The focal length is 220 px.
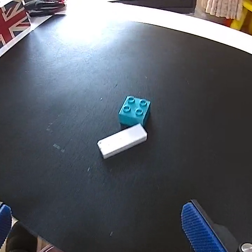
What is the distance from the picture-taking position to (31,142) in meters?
0.266

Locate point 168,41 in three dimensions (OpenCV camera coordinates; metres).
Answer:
(0.086, -0.166, 0.395)

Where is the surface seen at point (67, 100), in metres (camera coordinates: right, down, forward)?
(-0.085, -0.039, 0.309)

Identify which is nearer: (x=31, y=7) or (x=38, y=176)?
(x=38, y=176)

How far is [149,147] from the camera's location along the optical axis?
0.838 ft

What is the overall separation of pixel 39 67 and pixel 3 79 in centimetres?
7.5

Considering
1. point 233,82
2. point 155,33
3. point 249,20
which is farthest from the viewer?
point 249,20

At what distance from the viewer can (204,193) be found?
0.715 ft

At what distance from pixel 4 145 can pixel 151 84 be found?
9.09 inches

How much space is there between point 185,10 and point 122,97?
1.426 meters

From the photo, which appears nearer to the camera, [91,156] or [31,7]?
[91,156]

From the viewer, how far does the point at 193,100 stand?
29.9cm

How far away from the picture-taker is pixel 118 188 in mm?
226

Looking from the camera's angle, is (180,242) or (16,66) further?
(16,66)

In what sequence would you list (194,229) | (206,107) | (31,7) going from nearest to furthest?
1. (194,229)
2. (206,107)
3. (31,7)

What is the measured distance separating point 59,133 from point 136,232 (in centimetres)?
15.8

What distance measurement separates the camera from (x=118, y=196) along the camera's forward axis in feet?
0.721

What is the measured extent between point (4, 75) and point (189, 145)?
347mm

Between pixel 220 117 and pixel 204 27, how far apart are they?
26.4 cm

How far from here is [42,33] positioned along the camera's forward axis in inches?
17.89

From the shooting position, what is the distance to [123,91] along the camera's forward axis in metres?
0.313

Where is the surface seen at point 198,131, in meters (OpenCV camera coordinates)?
(0.092, 0.006, 0.266)

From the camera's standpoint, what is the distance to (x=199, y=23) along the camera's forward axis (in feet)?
1.458
